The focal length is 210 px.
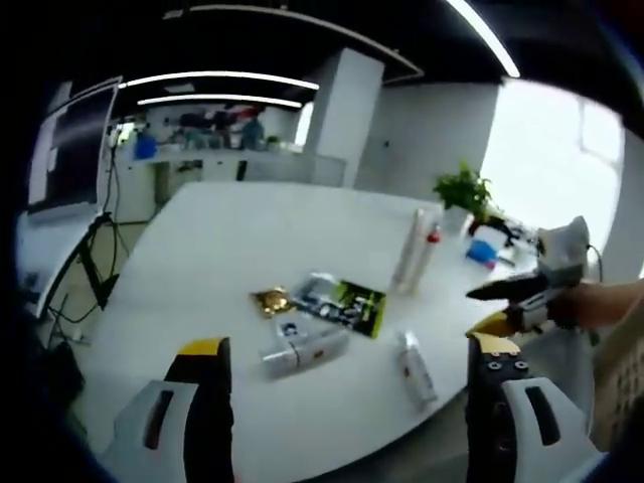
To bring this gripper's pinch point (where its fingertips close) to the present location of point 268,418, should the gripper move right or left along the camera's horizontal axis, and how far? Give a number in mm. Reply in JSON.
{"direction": "left", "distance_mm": 77}

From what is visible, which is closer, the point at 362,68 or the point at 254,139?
the point at 362,68

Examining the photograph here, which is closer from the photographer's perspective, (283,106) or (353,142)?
(353,142)

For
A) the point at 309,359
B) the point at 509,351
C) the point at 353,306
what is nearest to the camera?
the point at 509,351

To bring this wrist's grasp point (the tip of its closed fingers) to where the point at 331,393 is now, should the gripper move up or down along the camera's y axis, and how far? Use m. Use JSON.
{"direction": "down", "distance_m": 0.123}

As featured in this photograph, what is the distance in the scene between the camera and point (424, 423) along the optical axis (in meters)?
0.183

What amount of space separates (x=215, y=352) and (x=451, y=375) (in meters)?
0.319

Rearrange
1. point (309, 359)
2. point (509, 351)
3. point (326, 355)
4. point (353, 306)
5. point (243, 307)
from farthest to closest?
point (353, 306) > point (243, 307) > point (326, 355) > point (309, 359) > point (509, 351)

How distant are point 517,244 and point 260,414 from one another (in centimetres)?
132.2

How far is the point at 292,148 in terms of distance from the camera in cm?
467.8

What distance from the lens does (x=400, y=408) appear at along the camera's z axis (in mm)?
203

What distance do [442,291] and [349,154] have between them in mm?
2772

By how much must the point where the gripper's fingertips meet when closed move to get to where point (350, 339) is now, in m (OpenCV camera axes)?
(0.014, 0.086, 0.174)

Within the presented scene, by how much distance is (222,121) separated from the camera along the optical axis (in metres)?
3.662

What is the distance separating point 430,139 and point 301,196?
8.021 feet

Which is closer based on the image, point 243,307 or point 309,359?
point 309,359

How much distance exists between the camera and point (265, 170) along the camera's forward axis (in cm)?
122.2

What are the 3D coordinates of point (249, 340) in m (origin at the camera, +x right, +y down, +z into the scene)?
(-0.128, 0.126, 0.252)

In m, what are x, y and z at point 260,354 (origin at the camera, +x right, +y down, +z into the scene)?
(-0.107, 0.139, 0.238)

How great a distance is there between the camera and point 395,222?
88.1 cm

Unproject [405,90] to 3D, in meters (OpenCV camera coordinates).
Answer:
(1.006, -2.549, 2.660)

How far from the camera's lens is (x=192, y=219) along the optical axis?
514 mm

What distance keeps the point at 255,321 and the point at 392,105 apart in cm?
371.9

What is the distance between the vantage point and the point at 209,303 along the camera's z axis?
0.285 m

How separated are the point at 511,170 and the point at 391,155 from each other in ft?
6.117

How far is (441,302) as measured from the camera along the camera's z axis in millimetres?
427

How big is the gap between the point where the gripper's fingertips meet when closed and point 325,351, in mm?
154
